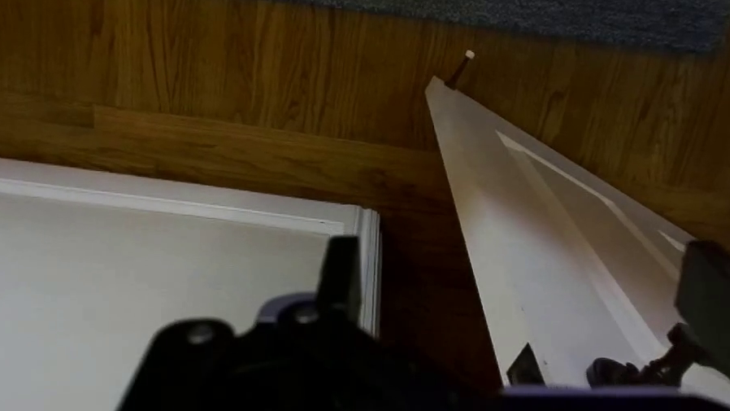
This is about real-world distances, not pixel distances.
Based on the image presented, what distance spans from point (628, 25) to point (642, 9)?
37 millimetres

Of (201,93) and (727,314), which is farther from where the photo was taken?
(201,93)

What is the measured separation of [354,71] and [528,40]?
0.344m

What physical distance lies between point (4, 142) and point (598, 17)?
1.193 metres

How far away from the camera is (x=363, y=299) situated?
0.933 m

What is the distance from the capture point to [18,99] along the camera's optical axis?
1.219 metres

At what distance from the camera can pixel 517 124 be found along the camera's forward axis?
120.0 centimetres

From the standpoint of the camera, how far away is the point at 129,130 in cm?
123.3

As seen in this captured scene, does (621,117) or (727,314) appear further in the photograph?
(621,117)

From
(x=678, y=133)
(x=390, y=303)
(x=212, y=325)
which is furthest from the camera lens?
(x=390, y=303)

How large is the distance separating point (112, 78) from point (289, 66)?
34.2cm

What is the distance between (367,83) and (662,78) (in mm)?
588

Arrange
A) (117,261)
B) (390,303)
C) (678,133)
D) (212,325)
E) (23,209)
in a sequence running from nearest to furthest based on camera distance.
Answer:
(212,325), (117,261), (23,209), (678,133), (390,303)

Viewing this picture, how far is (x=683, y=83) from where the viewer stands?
45.54 inches

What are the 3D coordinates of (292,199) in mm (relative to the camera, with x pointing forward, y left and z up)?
(1253, 149, 11)

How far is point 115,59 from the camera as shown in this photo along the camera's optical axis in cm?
118.3

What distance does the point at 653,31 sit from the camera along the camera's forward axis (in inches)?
43.89

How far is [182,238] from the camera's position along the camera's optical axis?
1.071 metres

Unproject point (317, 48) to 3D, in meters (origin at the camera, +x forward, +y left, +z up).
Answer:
(1.157, 0.090, 0.301)

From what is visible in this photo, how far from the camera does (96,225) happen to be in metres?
1.074

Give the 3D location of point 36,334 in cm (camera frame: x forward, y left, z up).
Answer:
(78.3, 41.0, -16.2)

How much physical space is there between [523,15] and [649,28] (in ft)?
0.817

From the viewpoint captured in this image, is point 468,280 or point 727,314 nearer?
point 727,314
